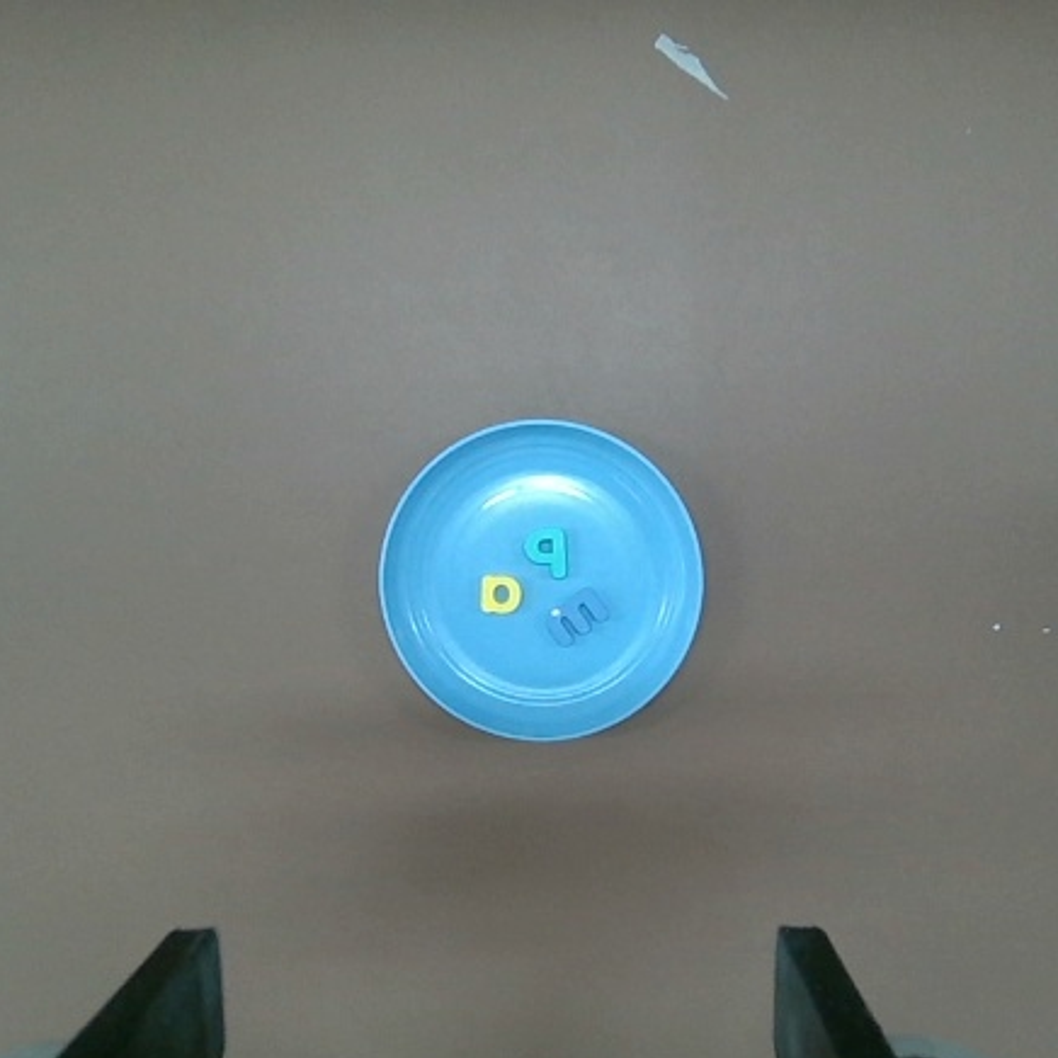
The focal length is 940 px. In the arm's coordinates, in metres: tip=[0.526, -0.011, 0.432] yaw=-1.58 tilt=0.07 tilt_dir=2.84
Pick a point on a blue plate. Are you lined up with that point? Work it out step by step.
Blue plate: pixel (539, 552)
Spot straight below the gripper: (558, 587)
Error right in the image ~ -0.011 m
Error up in the image ~ 0.023 m
Image right, in the arm's axes = (cos(yaw), sin(yaw)) = (cos(-1.58), sin(-1.58)) = (-0.009, -1.000)
Image up, in the arm's axes = (-sin(yaw), cos(yaw)) = (1.000, -0.009)
Move = error right * image right + error up * image up = -0.011 * (-0.009, -1.000) + 0.023 * (1.000, -0.009) = (0.023, 0.011) m
Target = tip + move = (0.526, -0.011) + (0.023, 0.011) = (0.549, 0.000) m
Length of the move = sqrt(0.023**2 + 0.011**2) = 0.025 m
Lined up (within 0.02 m)? 0.025 >= 0.02, so no
